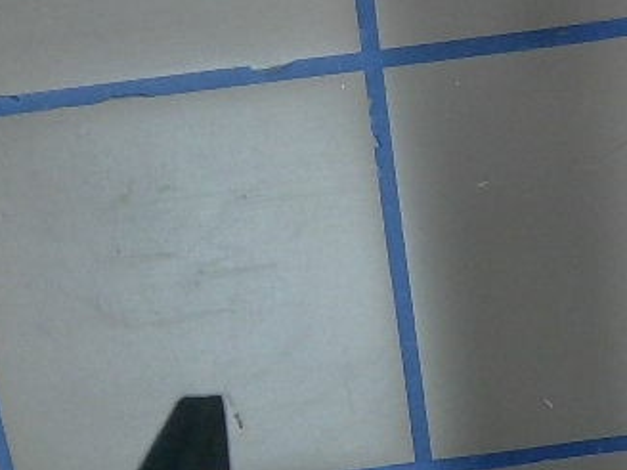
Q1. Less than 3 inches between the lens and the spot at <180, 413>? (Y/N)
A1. N

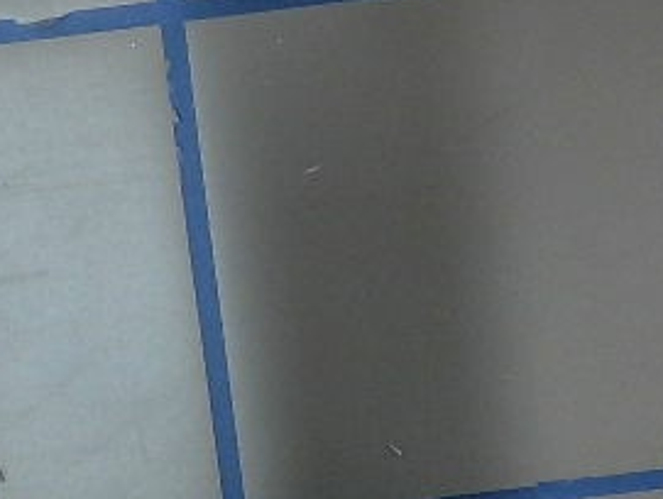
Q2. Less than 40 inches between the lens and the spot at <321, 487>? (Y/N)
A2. Y

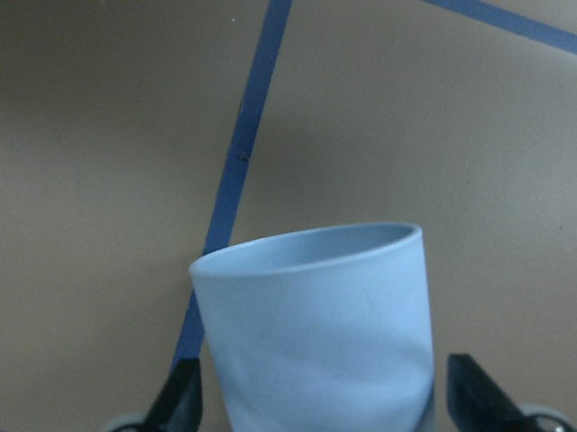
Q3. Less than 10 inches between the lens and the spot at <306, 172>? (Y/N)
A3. Y

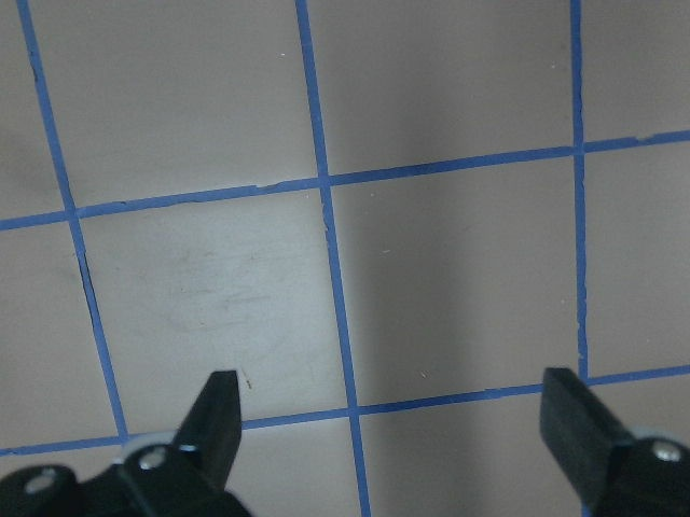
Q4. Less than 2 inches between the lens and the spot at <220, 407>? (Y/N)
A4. N

